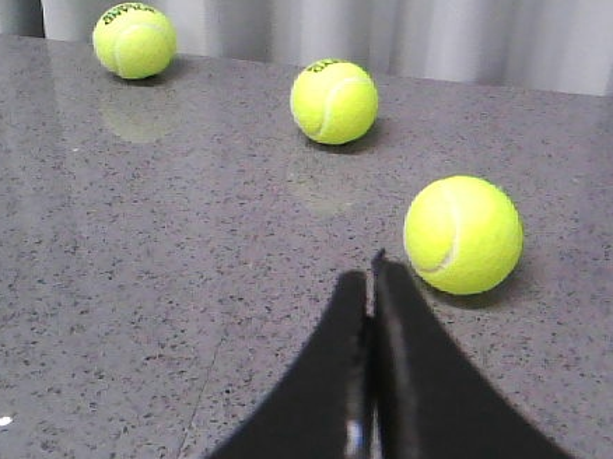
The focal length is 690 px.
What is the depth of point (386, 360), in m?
0.087
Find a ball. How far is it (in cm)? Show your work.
Pixel: (461, 223)
Edge pixels: (420, 192), (504, 276)
Apparent size = √((504 - 420)² + (276 - 192)²) = 119 px
True size ≈ 6.5 cm
Distance from the camera = focal length × true size / apparent size = 690 × 6.5 / 119 = 37.7 cm
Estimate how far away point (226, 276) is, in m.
0.398
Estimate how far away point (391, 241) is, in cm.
44.0
